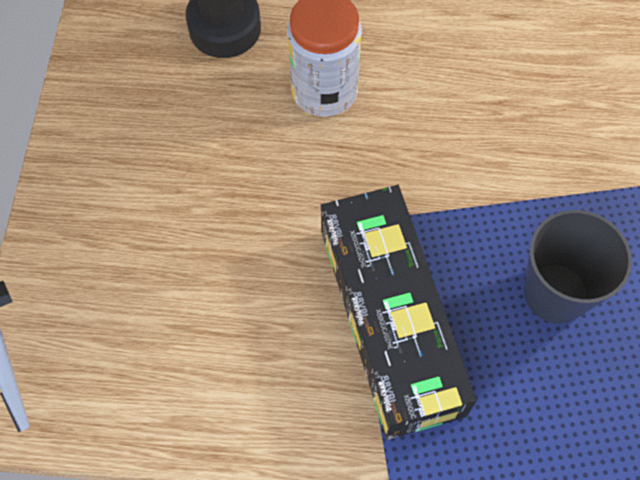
d(the jar at column 324, row 55, the box at column 395, row 313): 25 centimeters.
camera depth of the point at column 378, row 393: 77 centimeters.
distance camera to the box at column 395, row 313: 78 centimeters.
the jar at column 324, row 55 z-depth: 84 centimeters.
the cup at column 574, row 265 / the point at column 555, row 162 distance: 12 centimeters.
depth at the cup at column 574, row 265: 85 centimeters.
the point at column 11, row 121 depth estimate: 178 centimeters.
